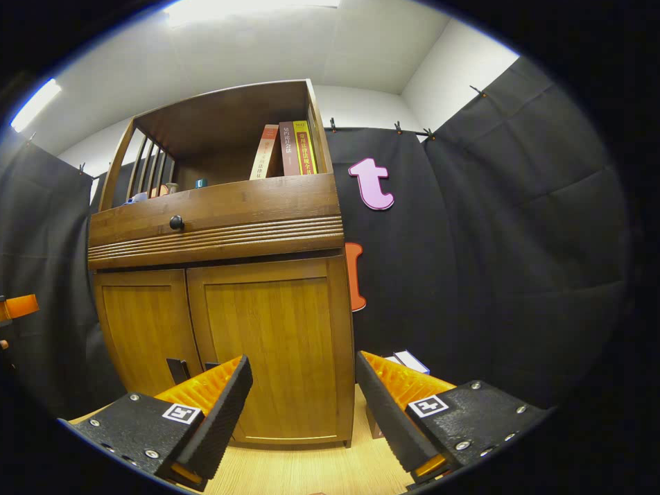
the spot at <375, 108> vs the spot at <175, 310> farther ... spot at <375, 108>
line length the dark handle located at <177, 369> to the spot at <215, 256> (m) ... 0.265
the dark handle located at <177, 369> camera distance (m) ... 0.285
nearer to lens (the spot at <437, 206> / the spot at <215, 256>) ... spot at <215, 256>
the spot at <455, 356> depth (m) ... 0.831
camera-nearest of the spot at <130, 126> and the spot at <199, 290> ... spot at <199, 290>
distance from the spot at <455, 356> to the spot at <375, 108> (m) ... 2.530
